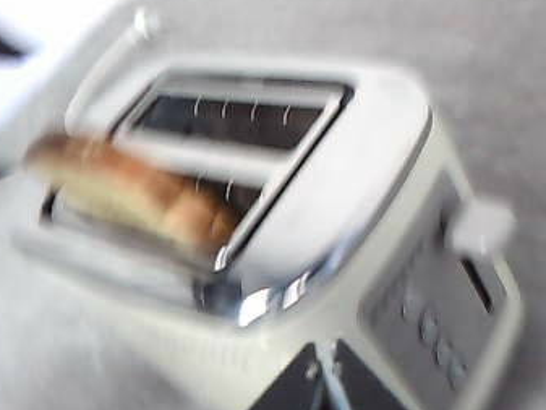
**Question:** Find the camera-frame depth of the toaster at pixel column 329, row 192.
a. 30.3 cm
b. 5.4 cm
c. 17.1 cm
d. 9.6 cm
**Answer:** a. 30.3 cm

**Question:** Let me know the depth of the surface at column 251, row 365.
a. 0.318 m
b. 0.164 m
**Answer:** a. 0.318 m

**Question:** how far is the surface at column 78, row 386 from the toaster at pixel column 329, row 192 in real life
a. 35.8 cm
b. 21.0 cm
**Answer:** a. 35.8 cm

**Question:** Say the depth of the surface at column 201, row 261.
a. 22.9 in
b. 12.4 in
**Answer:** b. 12.4 in

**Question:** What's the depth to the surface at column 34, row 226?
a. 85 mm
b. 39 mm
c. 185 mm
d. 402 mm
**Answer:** d. 402 mm

